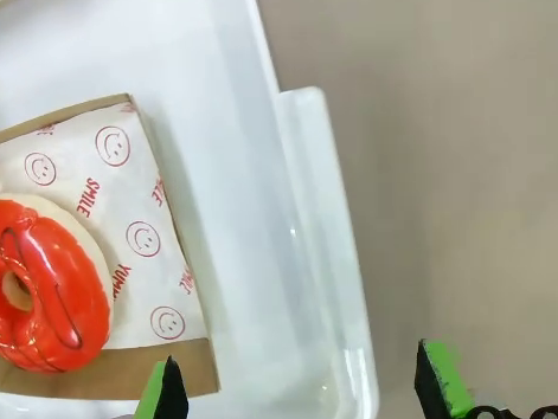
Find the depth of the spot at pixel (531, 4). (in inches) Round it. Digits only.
7
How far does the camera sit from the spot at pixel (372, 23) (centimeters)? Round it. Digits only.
17
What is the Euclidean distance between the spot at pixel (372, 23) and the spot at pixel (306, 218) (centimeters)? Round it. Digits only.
9
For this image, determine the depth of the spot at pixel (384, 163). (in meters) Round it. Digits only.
0.19
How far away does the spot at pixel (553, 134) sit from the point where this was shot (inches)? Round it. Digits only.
8
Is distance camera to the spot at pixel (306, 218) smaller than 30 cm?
yep
